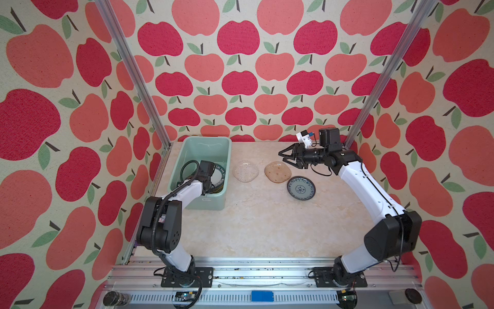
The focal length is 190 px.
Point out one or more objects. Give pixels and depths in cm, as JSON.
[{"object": "brown tinted glass plate", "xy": [279, 172], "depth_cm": 109.4}, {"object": "blue floral ceramic plate", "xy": [301, 187], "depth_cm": 102.2}, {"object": "clear glass plate", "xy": [245, 171], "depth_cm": 109.6}]
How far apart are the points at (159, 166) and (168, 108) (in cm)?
36.4
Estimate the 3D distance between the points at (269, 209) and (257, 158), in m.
0.340
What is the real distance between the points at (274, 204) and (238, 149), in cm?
42.7
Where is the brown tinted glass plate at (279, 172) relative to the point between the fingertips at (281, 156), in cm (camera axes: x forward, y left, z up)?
32.4, -4.5, -8.3
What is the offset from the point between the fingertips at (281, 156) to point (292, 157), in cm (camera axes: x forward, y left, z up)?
-7.9, -2.7, -0.6
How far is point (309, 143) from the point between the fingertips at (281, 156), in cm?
12.1
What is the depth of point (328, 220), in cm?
91.5
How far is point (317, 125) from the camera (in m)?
1.171
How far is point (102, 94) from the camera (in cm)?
71.0
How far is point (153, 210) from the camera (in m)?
0.484
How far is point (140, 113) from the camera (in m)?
0.961
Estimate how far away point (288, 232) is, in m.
0.876
